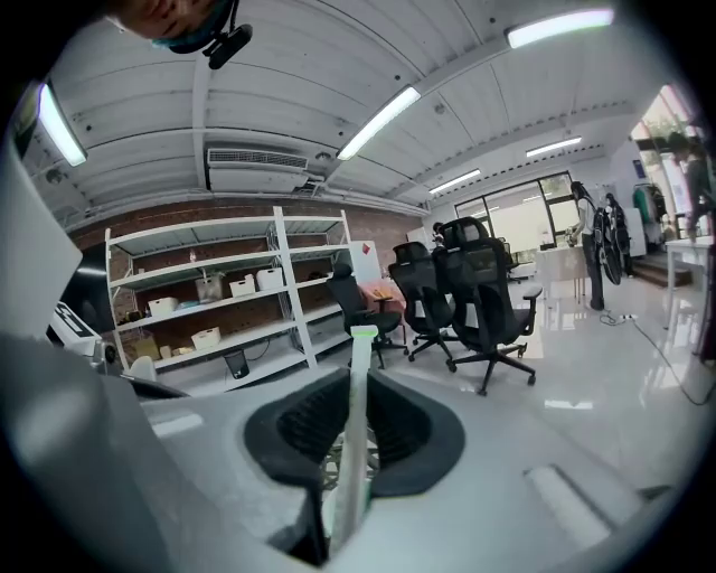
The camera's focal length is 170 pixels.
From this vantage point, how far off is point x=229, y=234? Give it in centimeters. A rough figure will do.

185

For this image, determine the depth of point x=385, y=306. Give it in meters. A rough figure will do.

2.07

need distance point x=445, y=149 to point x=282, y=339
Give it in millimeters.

4252

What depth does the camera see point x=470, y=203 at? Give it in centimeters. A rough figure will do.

392

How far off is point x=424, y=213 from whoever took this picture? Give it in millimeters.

4572

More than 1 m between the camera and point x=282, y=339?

yes

